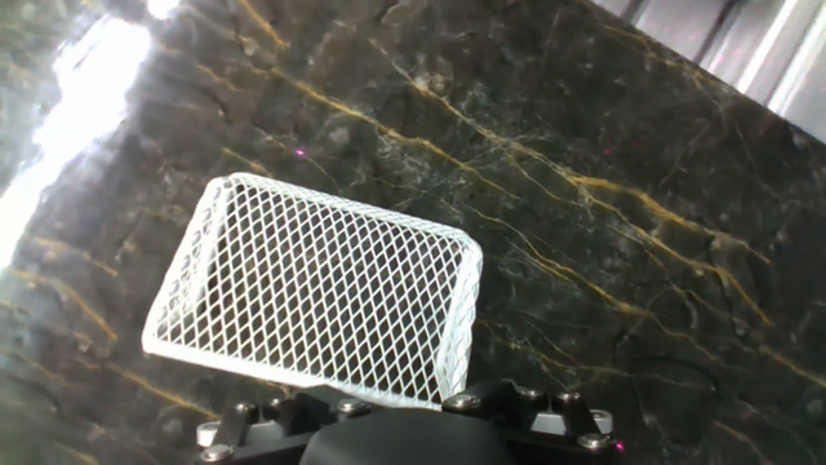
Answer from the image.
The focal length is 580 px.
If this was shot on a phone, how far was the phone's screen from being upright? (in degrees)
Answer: 86
